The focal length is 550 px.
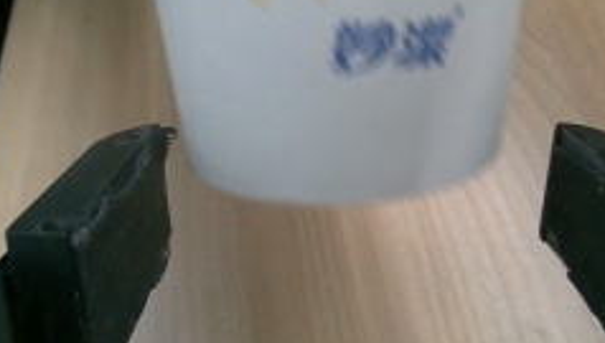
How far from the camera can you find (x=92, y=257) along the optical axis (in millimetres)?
70

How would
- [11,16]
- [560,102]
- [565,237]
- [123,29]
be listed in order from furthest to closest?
[11,16], [123,29], [560,102], [565,237]

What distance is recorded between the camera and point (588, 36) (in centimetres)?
23.3

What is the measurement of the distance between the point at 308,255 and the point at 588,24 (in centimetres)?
16.0

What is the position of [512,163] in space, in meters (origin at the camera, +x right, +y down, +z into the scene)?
(0.080, -0.003, 0.209)

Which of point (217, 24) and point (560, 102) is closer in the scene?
point (217, 24)

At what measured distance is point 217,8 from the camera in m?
0.094

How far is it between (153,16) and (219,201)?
0.121 meters

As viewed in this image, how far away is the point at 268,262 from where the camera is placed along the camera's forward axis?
0.206 metres

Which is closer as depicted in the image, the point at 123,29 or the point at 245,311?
the point at 245,311

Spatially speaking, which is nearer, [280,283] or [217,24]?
[217,24]

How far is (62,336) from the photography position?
0.070 meters

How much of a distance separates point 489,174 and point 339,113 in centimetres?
12.9

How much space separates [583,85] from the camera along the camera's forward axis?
221 mm

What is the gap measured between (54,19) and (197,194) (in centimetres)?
15.0

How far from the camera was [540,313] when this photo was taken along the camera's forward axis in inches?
7.12

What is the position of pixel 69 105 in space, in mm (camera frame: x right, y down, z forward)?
(-111, -32, 263)

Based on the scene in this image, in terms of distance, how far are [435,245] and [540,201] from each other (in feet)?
0.137

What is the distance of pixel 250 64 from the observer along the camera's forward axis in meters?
0.096

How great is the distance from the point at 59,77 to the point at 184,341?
6.04 inches

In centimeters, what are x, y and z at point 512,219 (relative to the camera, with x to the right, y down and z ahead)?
(7.5, 1.7, 19.8)

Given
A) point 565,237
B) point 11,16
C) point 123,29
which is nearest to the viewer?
point 565,237

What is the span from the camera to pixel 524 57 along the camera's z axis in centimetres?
23.4
